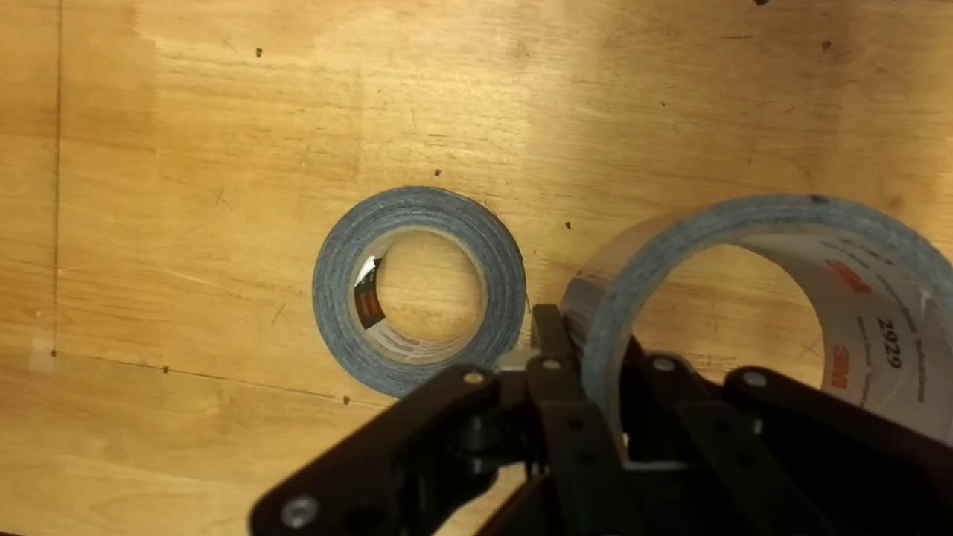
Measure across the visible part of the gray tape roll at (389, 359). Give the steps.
True span: about 12.9 cm
Edges: (315, 317), (520, 253)
Span in pixels = sqrt((520 - 315)^2 + (317 - 253)^2) = 215 px
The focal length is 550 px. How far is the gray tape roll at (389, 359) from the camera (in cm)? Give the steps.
Depth = focal length * true span / span in pixels = 550 * 12.9 / 215 = 33.0 cm
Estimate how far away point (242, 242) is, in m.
0.378
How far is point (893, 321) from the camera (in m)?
0.151
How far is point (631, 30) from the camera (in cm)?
34.1
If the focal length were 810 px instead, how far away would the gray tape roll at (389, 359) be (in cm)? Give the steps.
Depth = focal length * true span / span in pixels = 810 * 12.9 / 215 = 48.6 cm
